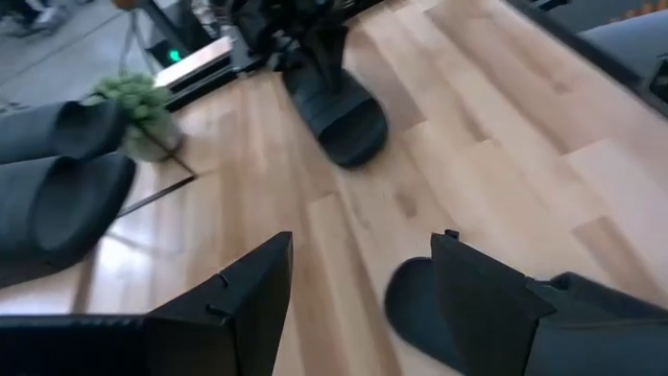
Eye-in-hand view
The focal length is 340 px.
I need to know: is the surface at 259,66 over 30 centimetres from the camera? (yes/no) Yes.
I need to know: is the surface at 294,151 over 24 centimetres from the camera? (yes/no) Yes.
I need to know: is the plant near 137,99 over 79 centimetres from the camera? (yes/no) No.
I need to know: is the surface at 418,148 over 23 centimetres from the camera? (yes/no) Yes.
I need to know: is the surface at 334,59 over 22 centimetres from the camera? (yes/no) Yes.
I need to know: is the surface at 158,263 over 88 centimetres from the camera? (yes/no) No.
